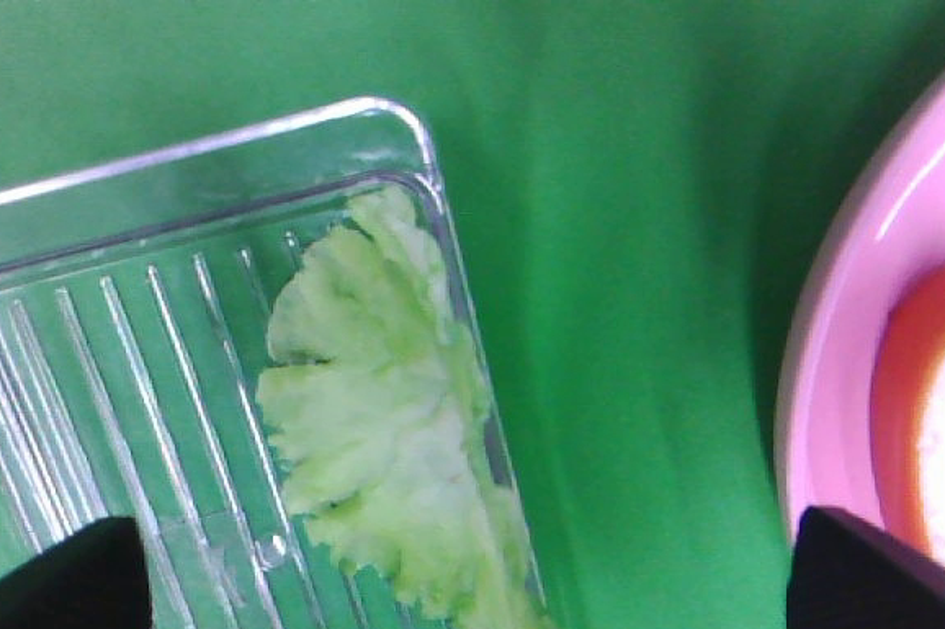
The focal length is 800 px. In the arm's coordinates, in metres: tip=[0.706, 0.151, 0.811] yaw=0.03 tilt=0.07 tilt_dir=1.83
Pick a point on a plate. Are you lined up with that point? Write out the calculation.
Plate: pixel (918, 213)
Going straight down, the gripper lands at: (469, 412)
Gap right in the picture ≈ 0.092 m
Gap up in the picture ≈ 0.046 m
Picture right, in the arm's axes = (cos(yaw), sin(yaw)) = (cos(0.03), sin(0.03)) = (1.000, 0.030)
Picture up, in the arm's axes = (-sin(yaw), cos(yaw)) = (-0.030, 1.000)
Move = gap right × picture right + gap up × picture up = 0.092 × (1.000, 0.030) + 0.046 × (-0.030, 1.000) = (0.091, 0.049) m
Goal = tip + move = (0.706, 0.151) + (0.091, 0.049) = (0.797, 0.200) m
Length of the move = √(0.091² + 0.049²) = 0.103 m
Lined up (within 0.02 m)? 0.103 ≥ 0.02, so no
